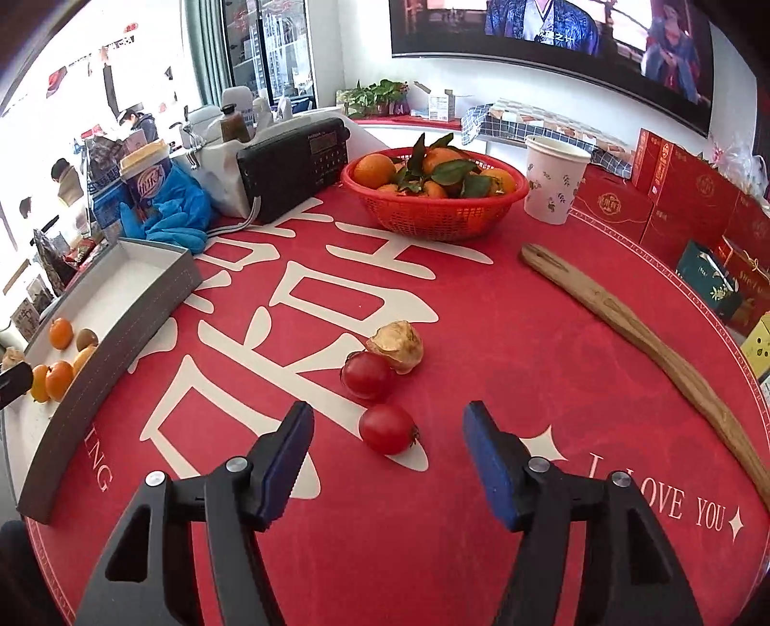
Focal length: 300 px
Dragging the paper cup to the right in the image: away from the centre or toward the centre? Away from the centre.
If a short strip of tape had to go all the way around its width, which is it more likely to reach around, the cherry tomato at x=386, y=426 or the black radio? The cherry tomato.
When painting this scene from back to front, would the cherry tomato at x=386, y=426 be painted after the paper cup? Yes.
Moving the paper cup only sideways to close the gap with the black radio, does it go left or right? Left.
In a depth image where larger numbers mean farther from the camera, which would have the smaller value, the black radio or the cherry tomato at x=386, y=426? The cherry tomato.
